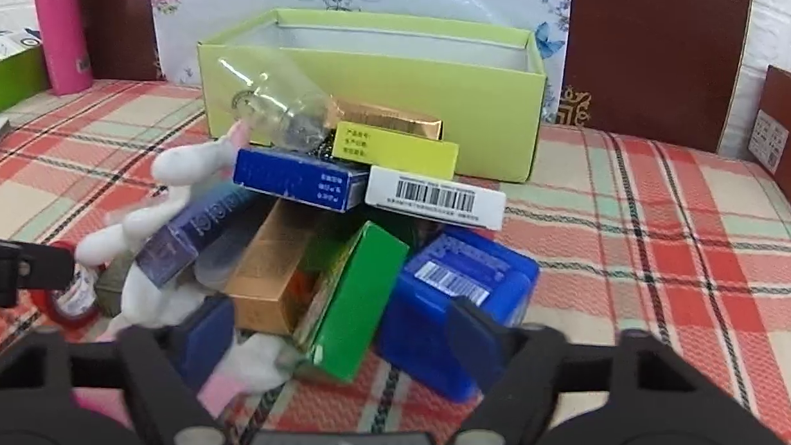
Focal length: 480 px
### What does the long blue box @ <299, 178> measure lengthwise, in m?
0.062

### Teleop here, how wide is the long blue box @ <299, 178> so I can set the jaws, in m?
0.021

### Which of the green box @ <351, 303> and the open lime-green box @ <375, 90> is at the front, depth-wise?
green box

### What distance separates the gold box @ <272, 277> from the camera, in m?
0.212

